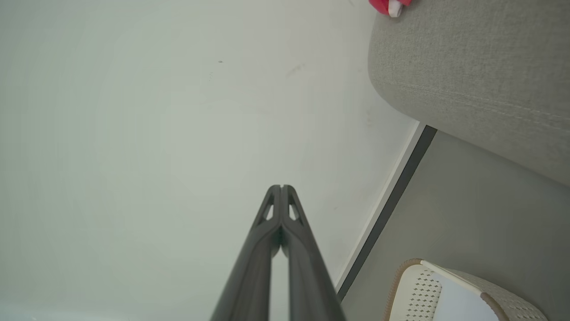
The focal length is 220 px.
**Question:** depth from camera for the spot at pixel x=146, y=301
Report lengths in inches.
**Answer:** It's 32.5 inches away.

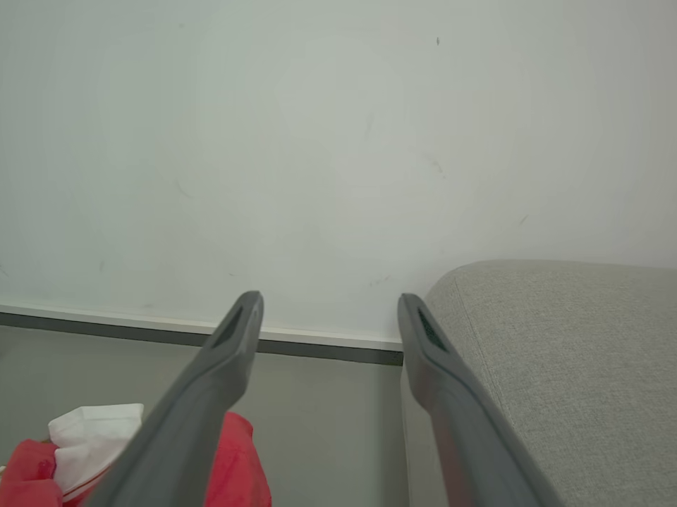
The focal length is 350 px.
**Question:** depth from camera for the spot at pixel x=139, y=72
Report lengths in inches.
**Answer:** It's 20.7 inches away.

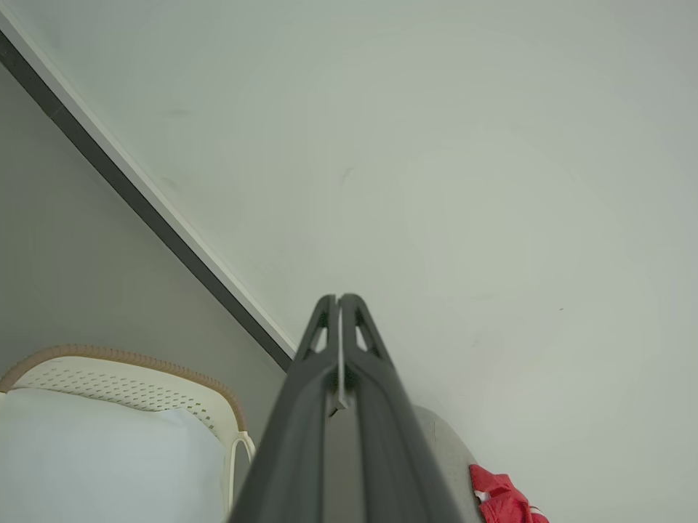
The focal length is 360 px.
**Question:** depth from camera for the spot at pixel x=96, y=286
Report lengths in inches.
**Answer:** It's 20.4 inches away.

